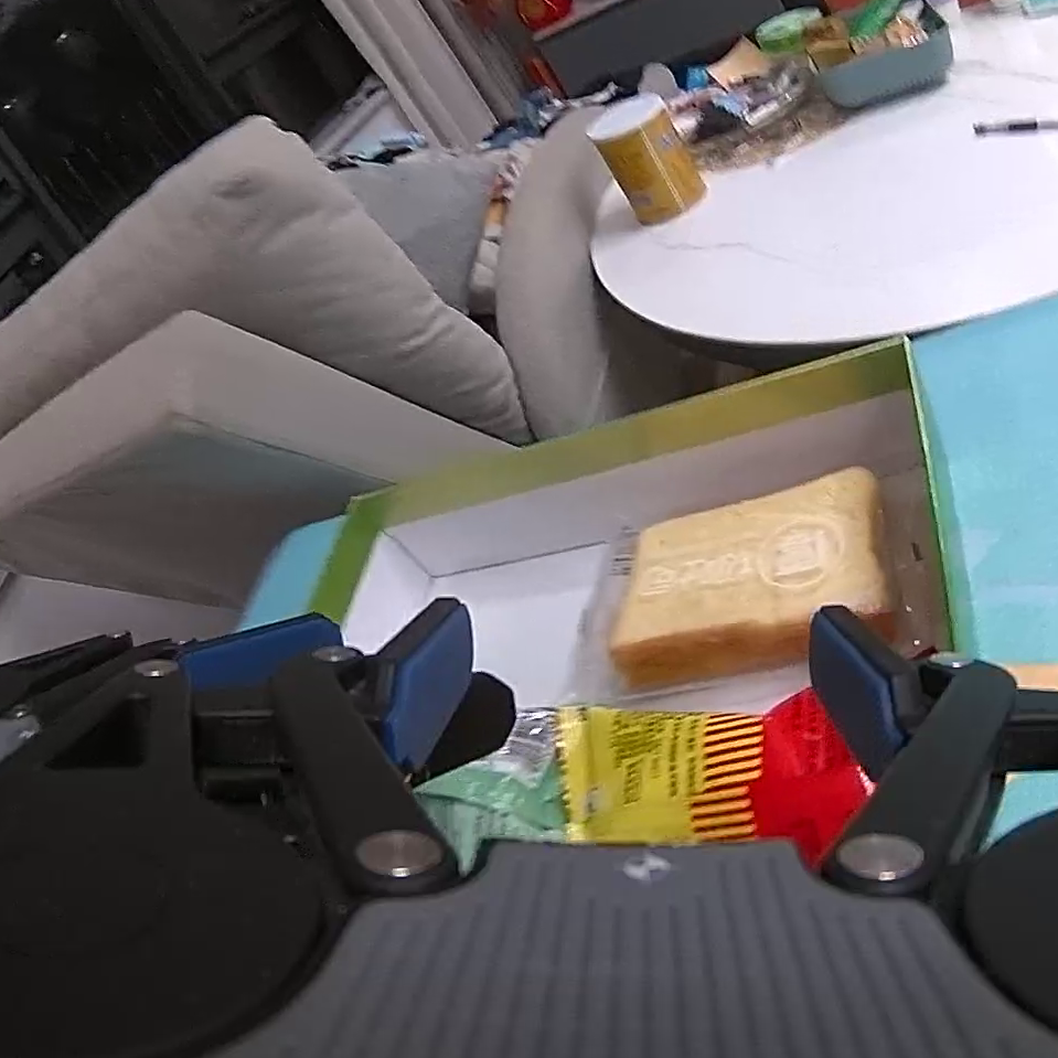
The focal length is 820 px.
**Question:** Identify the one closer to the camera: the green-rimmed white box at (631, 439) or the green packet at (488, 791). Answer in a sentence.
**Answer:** The green packet is closest.

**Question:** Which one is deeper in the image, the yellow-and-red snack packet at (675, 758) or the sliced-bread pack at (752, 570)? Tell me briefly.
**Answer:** The sliced-bread pack.

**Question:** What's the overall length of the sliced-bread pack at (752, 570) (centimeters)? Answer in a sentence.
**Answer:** It comes to about 10.5cm.

